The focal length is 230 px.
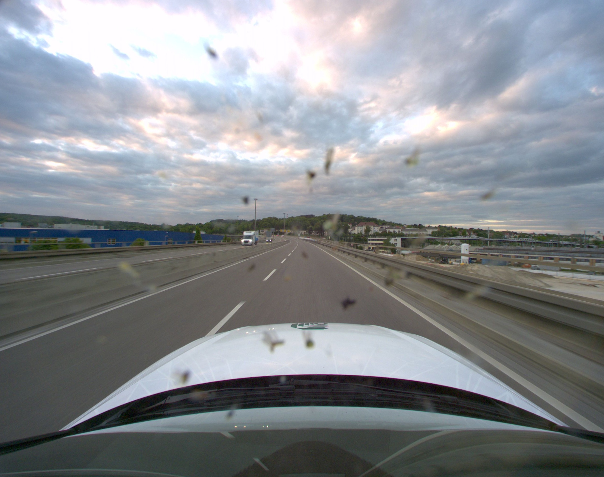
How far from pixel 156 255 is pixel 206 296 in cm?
1739

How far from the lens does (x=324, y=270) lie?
11.0m

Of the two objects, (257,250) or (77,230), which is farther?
(77,230)

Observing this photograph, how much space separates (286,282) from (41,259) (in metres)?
15.1

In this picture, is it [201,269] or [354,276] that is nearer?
[354,276]

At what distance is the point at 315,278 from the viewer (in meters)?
8.56

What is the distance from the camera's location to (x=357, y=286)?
711 cm

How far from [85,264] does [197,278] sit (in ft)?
29.4

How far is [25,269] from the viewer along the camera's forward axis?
11.2m

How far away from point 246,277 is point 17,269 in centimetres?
1164

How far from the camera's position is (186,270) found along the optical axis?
1026 cm

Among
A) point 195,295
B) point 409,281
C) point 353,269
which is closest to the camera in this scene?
point 195,295

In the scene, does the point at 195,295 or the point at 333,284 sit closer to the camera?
the point at 195,295

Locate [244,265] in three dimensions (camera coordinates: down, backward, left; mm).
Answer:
(1650, -13532, 3695)

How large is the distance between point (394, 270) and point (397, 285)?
2.05 meters

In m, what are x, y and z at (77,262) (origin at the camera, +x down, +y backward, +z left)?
(1.56, -14.24, 14.38)

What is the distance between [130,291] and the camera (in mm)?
6462

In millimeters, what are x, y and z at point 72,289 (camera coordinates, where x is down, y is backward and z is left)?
(1226, -5405, 5586)

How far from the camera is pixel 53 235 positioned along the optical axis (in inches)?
3058

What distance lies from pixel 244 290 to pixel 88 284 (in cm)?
387

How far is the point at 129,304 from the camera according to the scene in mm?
5529

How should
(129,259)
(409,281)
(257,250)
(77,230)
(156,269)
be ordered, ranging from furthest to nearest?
(77,230) → (257,250) → (129,259) → (156,269) → (409,281)

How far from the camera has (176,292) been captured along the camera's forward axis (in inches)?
261
